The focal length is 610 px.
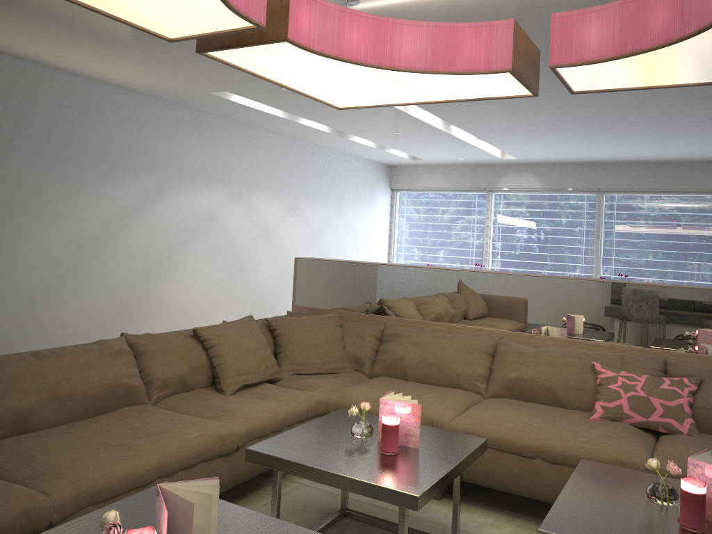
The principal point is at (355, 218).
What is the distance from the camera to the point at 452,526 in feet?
7.66

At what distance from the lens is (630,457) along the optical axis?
7.74 ft

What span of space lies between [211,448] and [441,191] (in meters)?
8.78

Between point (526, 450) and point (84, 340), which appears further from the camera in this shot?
point (84, 340)

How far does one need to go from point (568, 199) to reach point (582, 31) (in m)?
7.70

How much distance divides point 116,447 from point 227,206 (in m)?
5.38

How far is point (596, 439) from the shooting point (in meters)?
2.52

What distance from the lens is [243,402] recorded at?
9.03 ft

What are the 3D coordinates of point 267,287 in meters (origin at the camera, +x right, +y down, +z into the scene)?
(-1.16, 0.91, 8.08)

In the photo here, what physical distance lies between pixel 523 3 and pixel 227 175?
15.4 feet

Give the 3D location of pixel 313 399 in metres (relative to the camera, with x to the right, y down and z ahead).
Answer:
(-0.21, 0.87, 2.96)

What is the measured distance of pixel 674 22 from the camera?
2.13 m

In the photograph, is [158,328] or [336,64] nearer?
[336,64]

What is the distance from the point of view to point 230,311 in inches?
294

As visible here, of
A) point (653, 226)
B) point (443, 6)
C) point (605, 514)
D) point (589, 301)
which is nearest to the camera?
point (605, 514)

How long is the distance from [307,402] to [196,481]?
1.51 m

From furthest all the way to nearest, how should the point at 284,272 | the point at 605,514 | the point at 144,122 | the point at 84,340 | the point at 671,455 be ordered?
the point at 284,272 > the point at 144,122 > the point at 84,340 > the point at 671,455 > the point at 605,514

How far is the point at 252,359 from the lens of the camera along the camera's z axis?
306cm

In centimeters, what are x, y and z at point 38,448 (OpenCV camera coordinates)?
(-106, 77, 206)

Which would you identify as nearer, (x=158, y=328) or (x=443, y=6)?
(x=443, y=6)

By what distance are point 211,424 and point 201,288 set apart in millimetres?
4735

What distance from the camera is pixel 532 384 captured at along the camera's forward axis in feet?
9.85

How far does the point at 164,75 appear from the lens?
540 cm
